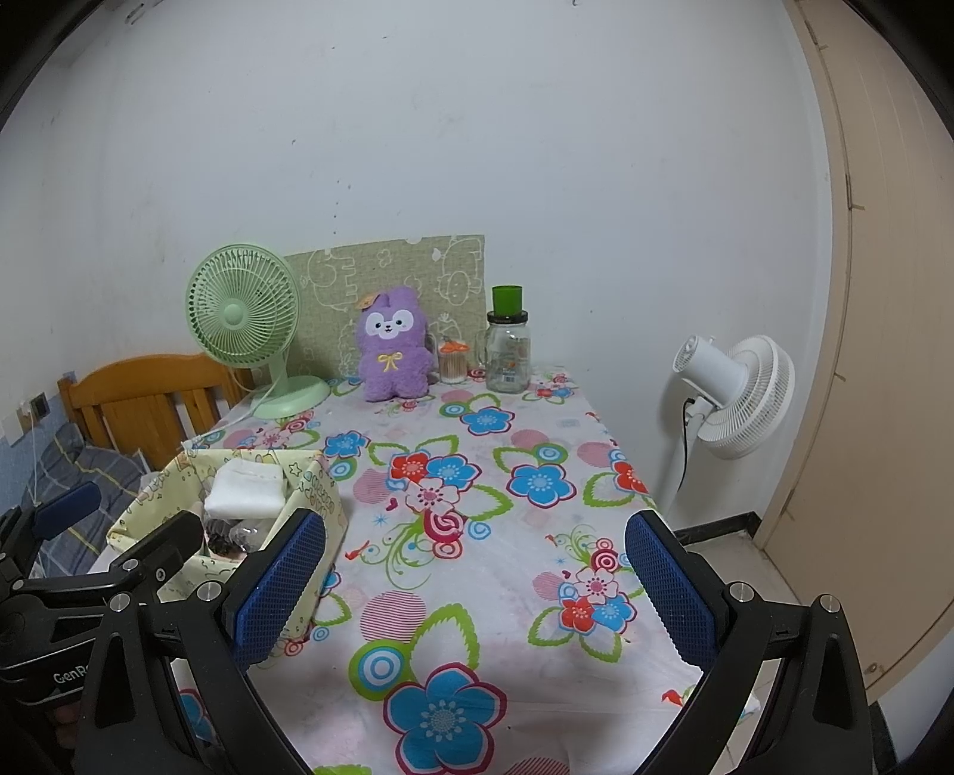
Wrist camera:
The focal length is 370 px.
(1) Find the real distance, not the image one, between the green desk fan @ [243, 291] and the purple plush toy @ [392, 326].
1) 18.6 centimetres
2) 28.1 centimetres
3) 42.4 centimetres
4) 63.9 centimetres
Solution: 2
(2) Distance between the white towel @ [246, 490] and the white fan @ [746, 386] please
1) 182.8 centimetres
2) 83.6 centimetres
Solution: 2
(3) distance camera the green desk fan @ [243, 291]
1) 105.5 centimetres
2) 48.3 centimetres
Solution: 2
(4) Is the purple plush toy @ [392, 326]'s width under 10 centimetres?
1) Yes
2) No
Solution: 2
(5) Tell me which of the purple plush toy @ [392, 326] and the white towel @ [246, 490] sits nearer to the lens.
1) the purple plush toy
2) the white towel
Solution: 2
